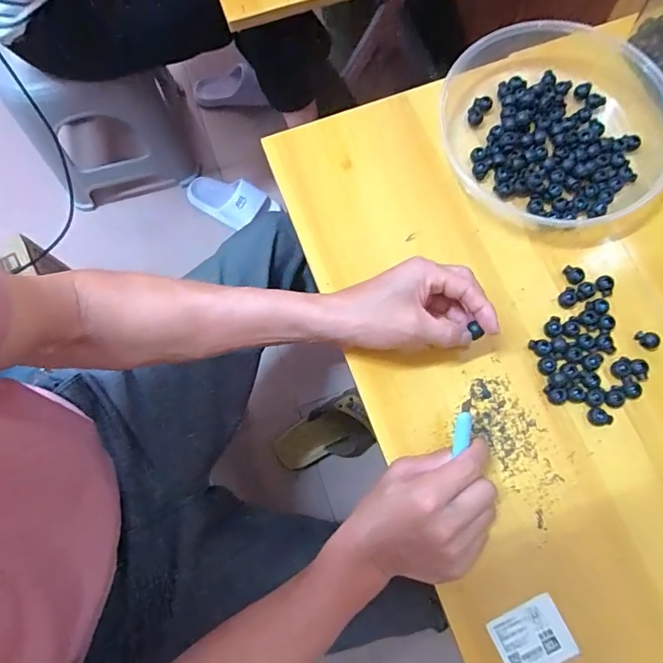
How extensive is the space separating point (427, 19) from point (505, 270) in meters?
0.636

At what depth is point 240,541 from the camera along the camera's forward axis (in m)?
0.541

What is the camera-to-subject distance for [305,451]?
2.804 feet

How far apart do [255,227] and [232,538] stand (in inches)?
16.40

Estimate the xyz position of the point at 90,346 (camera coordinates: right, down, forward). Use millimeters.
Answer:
(-199, 13, 357)

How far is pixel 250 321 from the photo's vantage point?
0.365 metres

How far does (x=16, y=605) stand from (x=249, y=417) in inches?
24.80

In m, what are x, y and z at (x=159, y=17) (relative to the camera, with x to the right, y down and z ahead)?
(-0.264, -0.478, 0.680)

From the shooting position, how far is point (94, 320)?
349 mm

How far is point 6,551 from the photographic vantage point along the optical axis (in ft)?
0.854

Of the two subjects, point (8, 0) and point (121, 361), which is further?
point (8, 0)

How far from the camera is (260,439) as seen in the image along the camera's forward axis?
875 mm

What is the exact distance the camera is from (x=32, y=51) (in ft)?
2.248

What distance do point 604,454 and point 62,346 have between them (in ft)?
1.539

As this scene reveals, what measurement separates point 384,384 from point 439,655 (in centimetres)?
61.3

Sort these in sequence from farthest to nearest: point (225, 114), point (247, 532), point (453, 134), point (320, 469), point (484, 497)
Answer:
point (225, 114) > point (320, 469) > point (247, 532) > point (453, 134) > point (484, 497)

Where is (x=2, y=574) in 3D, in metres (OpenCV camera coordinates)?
(-0.199, 0.147, 0.256)

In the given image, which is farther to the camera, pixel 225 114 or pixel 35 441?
pixel 225 114

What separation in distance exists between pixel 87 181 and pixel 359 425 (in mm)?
790

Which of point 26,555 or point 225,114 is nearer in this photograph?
point 26,555

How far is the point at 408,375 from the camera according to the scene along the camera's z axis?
49.4 centimetres

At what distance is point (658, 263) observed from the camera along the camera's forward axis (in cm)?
44.4

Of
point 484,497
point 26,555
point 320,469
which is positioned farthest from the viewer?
point 320,469
